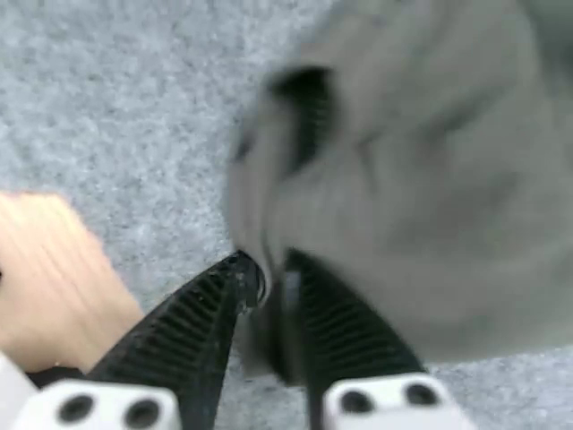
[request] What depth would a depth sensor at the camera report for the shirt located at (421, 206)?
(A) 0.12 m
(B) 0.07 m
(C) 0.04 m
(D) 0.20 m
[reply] (A) 0.12 m
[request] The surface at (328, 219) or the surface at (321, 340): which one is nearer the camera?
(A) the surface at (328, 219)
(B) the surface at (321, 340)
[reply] (B) the surface at (321, 340)
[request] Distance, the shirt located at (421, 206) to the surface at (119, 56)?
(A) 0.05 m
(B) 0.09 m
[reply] (B) 0.09 m
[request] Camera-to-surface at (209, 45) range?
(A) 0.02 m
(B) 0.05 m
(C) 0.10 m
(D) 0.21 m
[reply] (C) 0.10 m
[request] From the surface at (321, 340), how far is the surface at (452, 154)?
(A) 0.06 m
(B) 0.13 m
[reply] (A) 0.06 m
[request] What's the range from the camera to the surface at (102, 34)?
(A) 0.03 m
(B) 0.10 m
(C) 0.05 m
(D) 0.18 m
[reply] (B) 0.10 m
